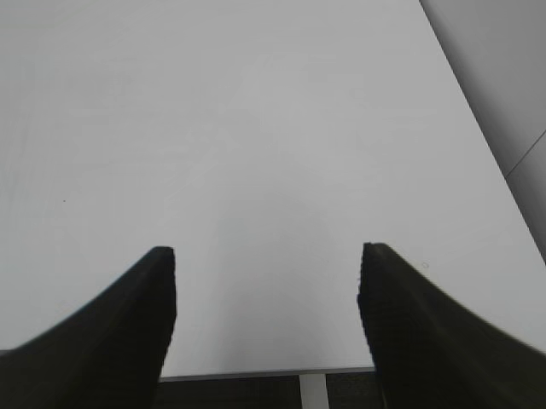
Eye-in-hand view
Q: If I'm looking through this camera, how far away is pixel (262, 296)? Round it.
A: around 36 centimeters
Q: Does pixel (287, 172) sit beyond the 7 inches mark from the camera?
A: yes
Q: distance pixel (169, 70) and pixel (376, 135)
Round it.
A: around 26 centimeters
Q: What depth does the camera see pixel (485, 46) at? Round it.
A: around 53 centimeters
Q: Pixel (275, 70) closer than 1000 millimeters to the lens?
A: yes
